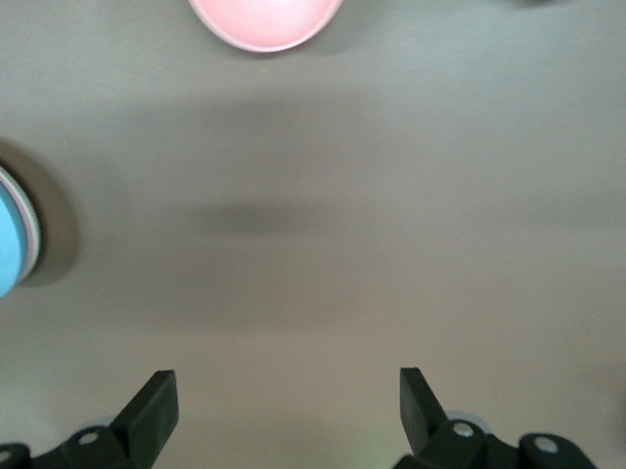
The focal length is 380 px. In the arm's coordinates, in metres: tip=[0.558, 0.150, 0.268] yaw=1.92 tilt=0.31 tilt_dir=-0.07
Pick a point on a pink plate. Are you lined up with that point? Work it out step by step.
Pink plate: at (255, 24)
Where the gripper would land: (334, 193)
Error right in the image ≈ -0.072 m
Error up in the image ≈ 0.164 m
Image right, in the arm's axes = (cos(yaw), sin(yaw)) = (cos(1.92), sin(1.92)) = (-0.342, 0.940)
Image up, in the arm's axes = (-sin(yaw), cos(yaw)) = (-0.940, -0.342)
Move = error right * image right + error up * image up = -0.072 * (-0.342, 0.940) + 0.164 * (-0.940, -0.342) = (-0.130, -0.124) m
Target = tip + move = (0.558, 0.150) + (-0.130, -0.124) = (0.428, 0.026) m
Length of the move = sqrt((-0.130)^2 + (-0.124)^2) = 0.180 m
Lined up (within 0.02 m)? 0.180 >= 0.02, so no
